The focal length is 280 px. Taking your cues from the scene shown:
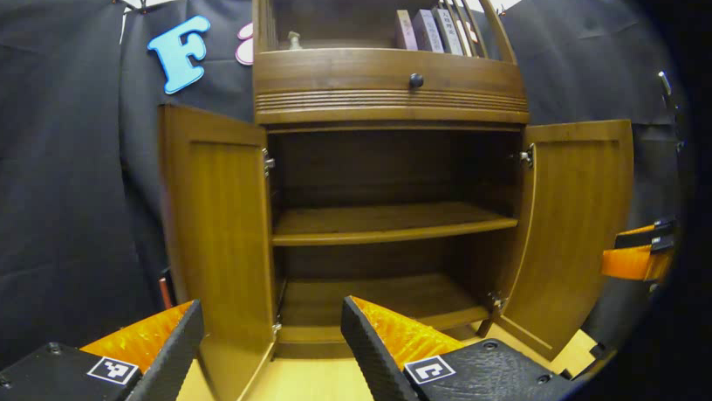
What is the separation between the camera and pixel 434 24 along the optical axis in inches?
24.21

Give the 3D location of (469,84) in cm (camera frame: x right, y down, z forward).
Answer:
(22.9, -23.3, 45.6)

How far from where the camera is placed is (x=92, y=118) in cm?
53.2

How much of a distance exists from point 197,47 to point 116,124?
1.391 ft

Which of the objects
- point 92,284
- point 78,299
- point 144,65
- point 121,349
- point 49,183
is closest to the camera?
point 121,349

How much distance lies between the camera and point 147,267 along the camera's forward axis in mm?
800

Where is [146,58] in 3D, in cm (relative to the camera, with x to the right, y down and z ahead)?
(-72.2, -59.7, 67.1)

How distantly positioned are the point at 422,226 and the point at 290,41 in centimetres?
66.4

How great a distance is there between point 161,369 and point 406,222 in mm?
534

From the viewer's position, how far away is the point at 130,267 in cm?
70.4

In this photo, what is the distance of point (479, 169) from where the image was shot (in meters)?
0.72

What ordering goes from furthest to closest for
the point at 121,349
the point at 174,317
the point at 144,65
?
the point at 144,65 > the point at 174,317 > the point at 121,349

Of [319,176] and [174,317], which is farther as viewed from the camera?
[319,176]

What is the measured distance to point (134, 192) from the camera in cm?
74.1

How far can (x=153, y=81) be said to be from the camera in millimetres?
701

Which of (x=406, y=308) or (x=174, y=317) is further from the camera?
(x=406, y=308)

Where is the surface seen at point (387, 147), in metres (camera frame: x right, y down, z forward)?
(0.098, -0.173, 0.806)

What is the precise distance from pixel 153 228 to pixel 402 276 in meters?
0.88

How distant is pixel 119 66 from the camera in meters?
0.60

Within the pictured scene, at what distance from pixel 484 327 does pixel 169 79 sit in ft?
4.22

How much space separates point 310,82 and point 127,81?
31.07 inches

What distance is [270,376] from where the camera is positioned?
18.92 inches
